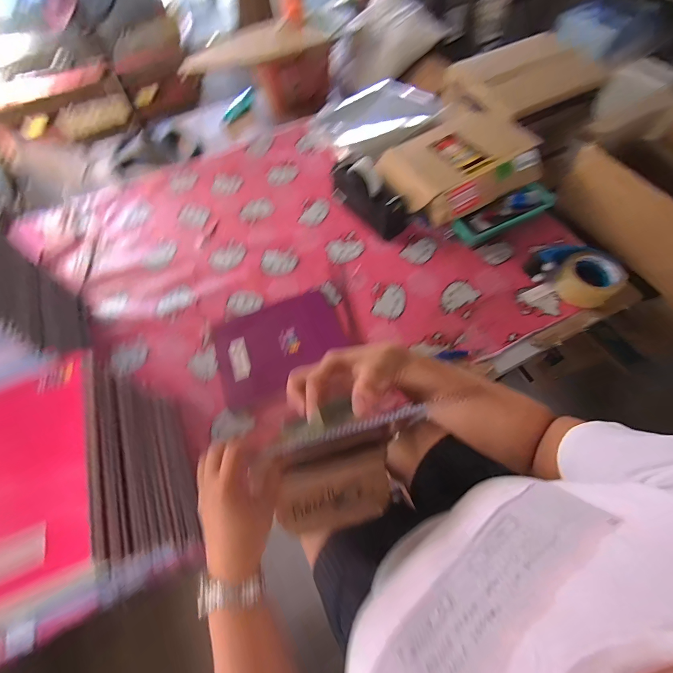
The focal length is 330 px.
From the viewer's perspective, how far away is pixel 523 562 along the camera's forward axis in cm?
24.1

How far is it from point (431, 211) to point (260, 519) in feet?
2.235

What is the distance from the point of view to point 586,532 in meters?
0.231

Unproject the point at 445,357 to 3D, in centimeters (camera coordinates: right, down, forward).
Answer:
(21.3, 4.1, 64.9)

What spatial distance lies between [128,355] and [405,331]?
1.842ft

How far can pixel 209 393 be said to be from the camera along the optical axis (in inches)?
25.23

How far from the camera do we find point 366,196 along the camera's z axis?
2.460 ft

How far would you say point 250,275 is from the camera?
2.468 feet

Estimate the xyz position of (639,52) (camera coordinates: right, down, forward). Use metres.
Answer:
(1.399, -1.311, 1.535)

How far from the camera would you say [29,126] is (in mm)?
1881

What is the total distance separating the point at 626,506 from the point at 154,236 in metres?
0.938

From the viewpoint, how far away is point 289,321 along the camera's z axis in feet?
2.211

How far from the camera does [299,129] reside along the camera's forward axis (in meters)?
0.935

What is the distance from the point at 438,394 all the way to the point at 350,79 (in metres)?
1.805

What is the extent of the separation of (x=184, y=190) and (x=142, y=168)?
2.590 ft

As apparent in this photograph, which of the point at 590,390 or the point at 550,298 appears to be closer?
the point at 550,298

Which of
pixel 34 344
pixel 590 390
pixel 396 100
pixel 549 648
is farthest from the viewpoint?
pixel 590 390

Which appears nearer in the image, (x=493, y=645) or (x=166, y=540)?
(x=493, y=645)

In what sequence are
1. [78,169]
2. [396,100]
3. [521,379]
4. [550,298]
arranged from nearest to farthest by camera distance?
[550,298] < [396,100] < [521,379] < [78,169]

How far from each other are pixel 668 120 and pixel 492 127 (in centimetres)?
52.6

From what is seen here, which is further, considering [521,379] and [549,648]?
[521,379]

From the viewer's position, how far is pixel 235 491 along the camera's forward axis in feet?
1.079

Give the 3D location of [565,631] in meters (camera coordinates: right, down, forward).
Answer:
(0.137, 0.176, 0.198)
